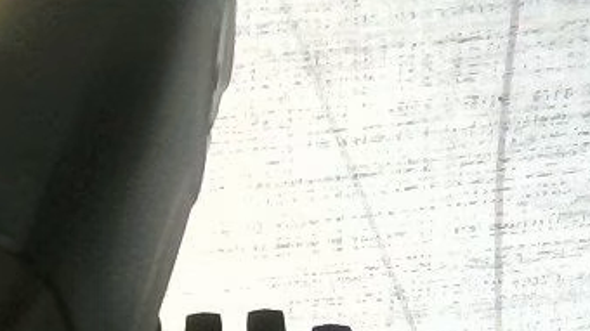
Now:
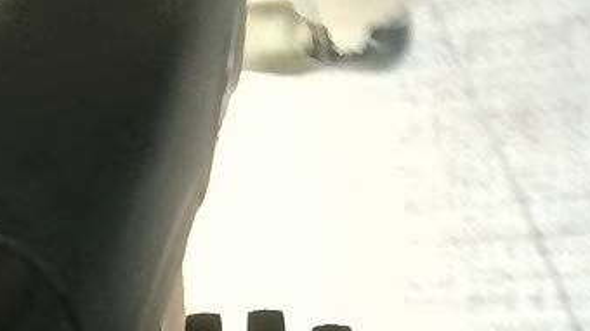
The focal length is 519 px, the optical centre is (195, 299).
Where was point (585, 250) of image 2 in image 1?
[375, 192]
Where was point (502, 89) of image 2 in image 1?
[294, 26]
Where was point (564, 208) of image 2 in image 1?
[356, 151]
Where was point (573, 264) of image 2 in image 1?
[365, 205]
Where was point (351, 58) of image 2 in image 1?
out of view
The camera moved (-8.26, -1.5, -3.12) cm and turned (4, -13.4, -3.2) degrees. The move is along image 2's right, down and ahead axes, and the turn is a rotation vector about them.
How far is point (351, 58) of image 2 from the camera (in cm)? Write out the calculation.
Match in image 1: out of view, so can't triangulate
Depth by eye ≈ 59.4 cm
